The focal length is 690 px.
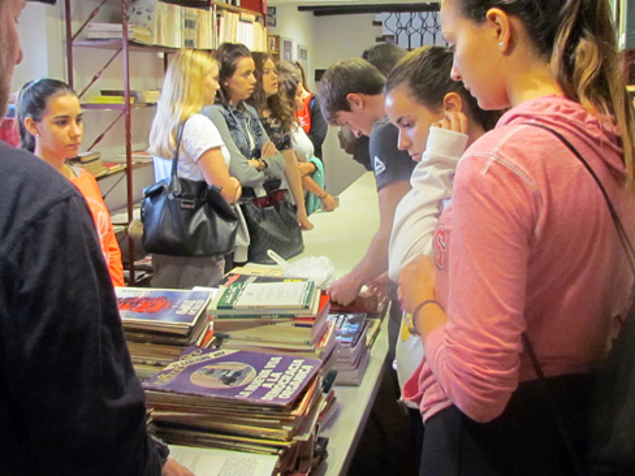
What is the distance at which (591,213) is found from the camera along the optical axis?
898 mm

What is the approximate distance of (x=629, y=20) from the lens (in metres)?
2.49

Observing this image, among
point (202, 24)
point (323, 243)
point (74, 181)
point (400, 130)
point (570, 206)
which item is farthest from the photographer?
point (202, 24)

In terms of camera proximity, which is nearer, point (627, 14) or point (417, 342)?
point (417, 342)

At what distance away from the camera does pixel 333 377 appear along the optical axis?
4.88ft

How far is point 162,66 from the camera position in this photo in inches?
204

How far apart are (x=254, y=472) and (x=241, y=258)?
1760mm

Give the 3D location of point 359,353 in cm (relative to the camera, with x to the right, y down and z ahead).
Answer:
(10, 27, 165)

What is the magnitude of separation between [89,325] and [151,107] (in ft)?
14.7

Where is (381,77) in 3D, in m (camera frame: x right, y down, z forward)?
(0.22, -0.55, 2.33)

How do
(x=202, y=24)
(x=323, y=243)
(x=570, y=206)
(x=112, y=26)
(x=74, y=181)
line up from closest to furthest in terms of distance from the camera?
(x=570, y=206) → (x=74, y=181) → (x=323, y=243) → (x=112, y=26) → (x=202, y=24)

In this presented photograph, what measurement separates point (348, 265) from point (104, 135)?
8.18ft

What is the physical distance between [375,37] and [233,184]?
7.28 m

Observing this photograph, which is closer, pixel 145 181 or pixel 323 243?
pixel 323 243

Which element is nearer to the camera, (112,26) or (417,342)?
(417,342)

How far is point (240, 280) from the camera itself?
5.39ft

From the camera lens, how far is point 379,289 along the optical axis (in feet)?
6.35

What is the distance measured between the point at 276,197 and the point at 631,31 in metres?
1.50

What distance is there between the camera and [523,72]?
3.27ft

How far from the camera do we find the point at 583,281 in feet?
3.06

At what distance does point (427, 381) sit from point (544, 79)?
49 cm

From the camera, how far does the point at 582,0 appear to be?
96 cm

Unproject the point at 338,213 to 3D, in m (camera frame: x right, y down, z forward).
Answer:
(0.11, -0.13, 3.64)
